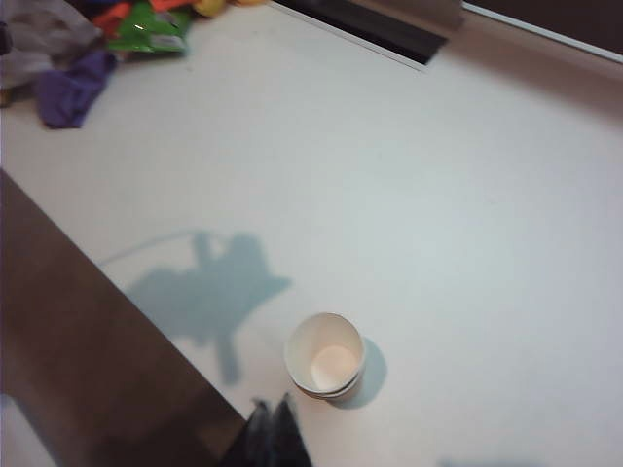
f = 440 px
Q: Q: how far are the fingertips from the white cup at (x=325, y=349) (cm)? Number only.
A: 41.4
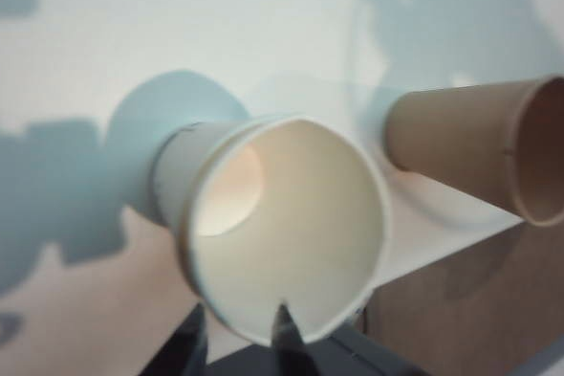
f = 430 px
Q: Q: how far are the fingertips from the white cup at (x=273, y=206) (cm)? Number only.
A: 13.9
